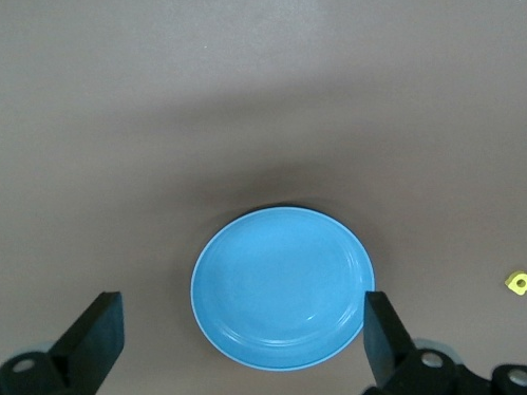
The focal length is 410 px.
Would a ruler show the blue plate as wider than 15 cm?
Yes.

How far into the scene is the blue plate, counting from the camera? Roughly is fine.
Approx. 46 cm.

